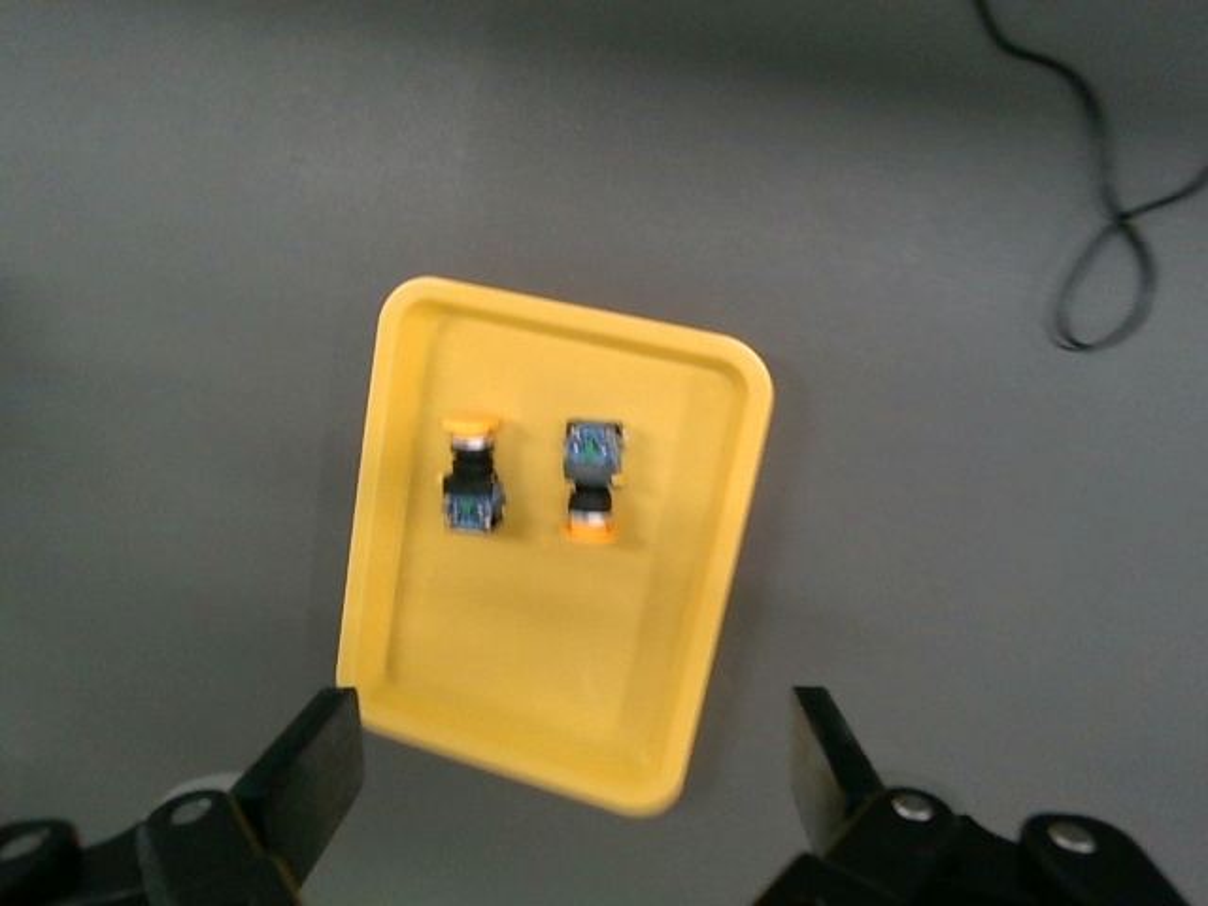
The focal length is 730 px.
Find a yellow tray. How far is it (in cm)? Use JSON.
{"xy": [542, 659], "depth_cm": 53.4}
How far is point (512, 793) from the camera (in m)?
0.56
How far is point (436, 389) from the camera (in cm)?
52.0
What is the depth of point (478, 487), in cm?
49.1
